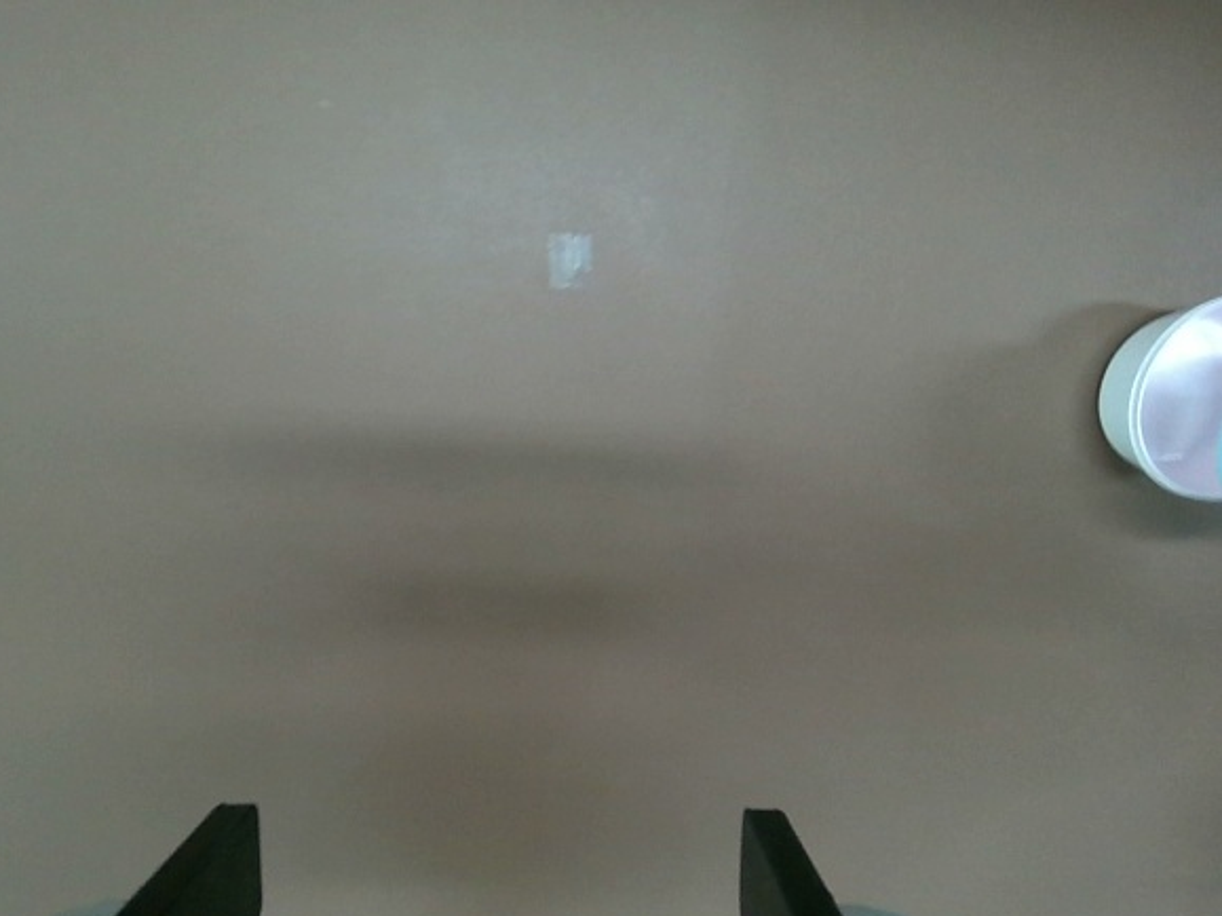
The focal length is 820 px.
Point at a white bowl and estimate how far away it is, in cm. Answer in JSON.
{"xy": [1161, 399], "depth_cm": 49.6}
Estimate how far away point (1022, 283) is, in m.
0.495
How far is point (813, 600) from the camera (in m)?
0.543
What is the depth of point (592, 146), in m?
0.469
